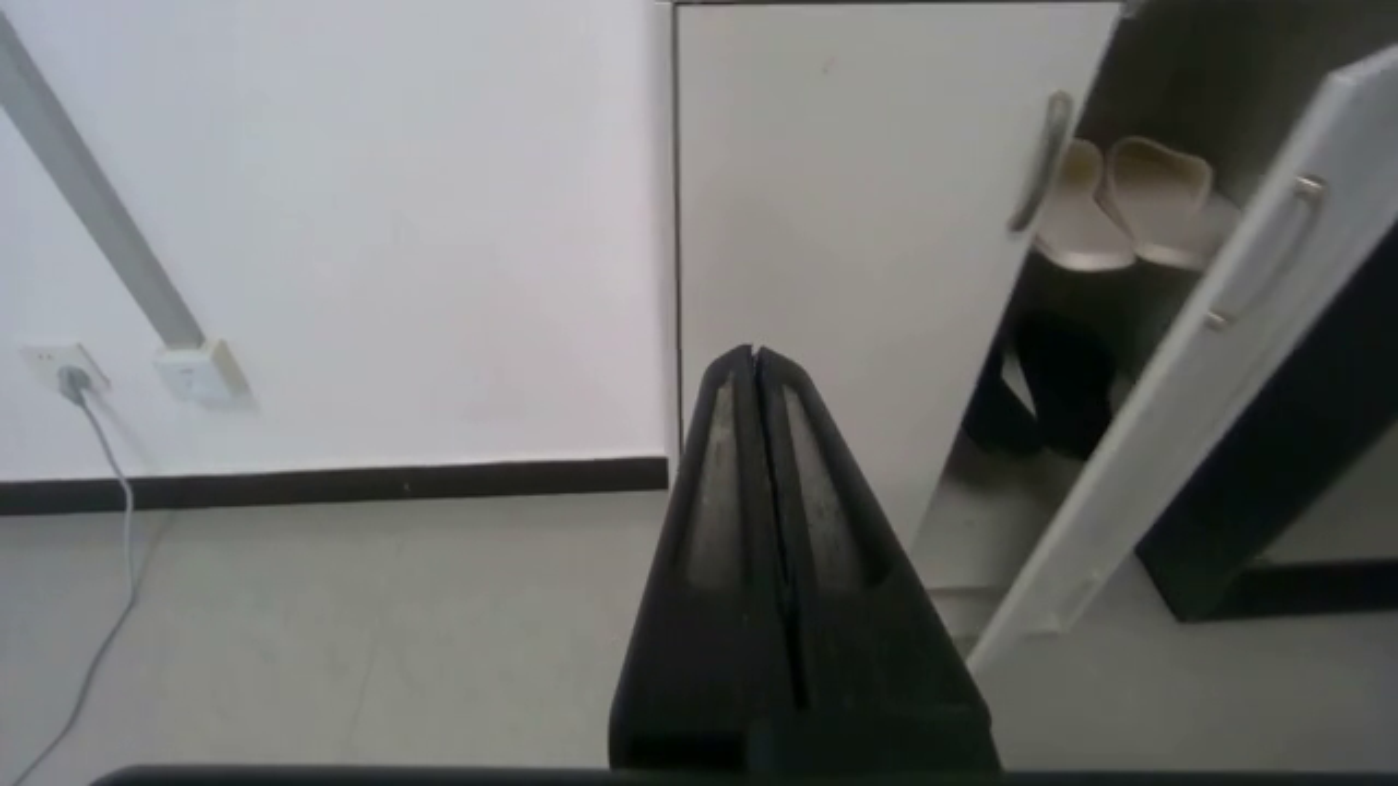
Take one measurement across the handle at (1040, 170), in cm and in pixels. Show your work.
True size ≈ 8.3 cm
Endpoints: (1021, 230), (1065, 95)
Apparent size = √((1065 - 1021)² + (230 - 95)²) = 142 px
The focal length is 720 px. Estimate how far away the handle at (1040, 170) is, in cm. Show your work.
Distance from the camera = focal length × true size / apparent size = 720 × 8.3 / 142 = 42.1 cm
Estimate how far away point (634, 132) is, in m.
0.671
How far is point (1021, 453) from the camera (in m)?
0.661
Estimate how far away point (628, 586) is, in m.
0.933
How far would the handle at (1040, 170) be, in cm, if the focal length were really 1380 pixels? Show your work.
Distance from the camera = focal length × true size / apparent size = 1380 × 8.3 / 142 = 80.7 cm
